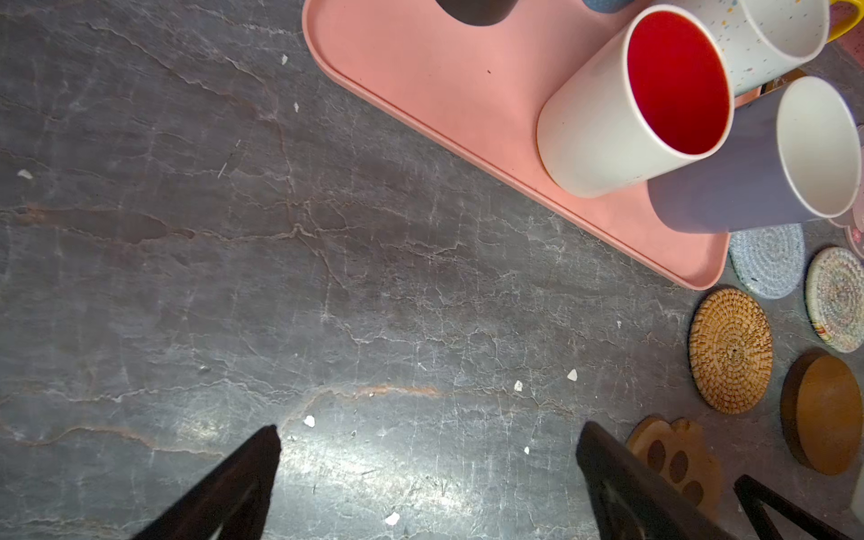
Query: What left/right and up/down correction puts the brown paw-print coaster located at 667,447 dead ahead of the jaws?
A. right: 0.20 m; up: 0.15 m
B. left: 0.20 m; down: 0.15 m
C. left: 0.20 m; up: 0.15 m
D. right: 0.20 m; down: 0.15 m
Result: D. right: 0.20 m; down: 0.15 m
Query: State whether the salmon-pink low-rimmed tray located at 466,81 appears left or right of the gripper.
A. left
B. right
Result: B. right
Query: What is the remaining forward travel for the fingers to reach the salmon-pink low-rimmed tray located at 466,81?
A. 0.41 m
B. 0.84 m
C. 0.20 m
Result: C. 0.20 m
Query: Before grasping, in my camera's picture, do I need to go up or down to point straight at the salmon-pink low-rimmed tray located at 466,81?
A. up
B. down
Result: A. up
